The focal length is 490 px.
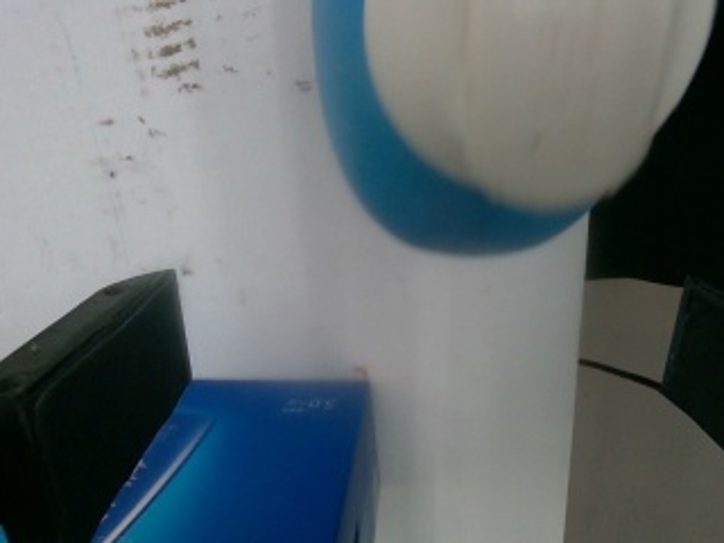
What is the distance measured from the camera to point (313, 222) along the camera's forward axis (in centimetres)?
30.9

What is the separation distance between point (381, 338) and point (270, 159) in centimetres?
13.5

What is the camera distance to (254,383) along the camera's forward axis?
34.9 cm

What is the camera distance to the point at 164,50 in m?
0.285

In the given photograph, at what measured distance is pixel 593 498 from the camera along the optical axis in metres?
1.173

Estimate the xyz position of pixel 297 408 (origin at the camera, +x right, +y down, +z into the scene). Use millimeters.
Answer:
(-41, 88, 316)

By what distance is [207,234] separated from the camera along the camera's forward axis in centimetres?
32.0

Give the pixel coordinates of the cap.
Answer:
(528, 91)

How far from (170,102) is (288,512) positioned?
0.780 feet

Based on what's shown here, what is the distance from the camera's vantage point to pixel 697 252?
402 millimetres

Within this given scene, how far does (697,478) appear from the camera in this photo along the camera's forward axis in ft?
3.687

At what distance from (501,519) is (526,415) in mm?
96

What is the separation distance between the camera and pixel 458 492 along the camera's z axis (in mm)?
366

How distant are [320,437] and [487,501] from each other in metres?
0.161

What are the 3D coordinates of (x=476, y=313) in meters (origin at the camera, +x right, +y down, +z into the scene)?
(0.074, 0.027, 0.316)

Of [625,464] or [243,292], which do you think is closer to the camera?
[243,292]

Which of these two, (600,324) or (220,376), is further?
(600,324)

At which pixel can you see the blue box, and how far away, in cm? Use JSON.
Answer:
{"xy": [259, 464], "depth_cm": 27.0}

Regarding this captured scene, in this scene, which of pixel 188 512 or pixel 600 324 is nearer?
pixel 188 512
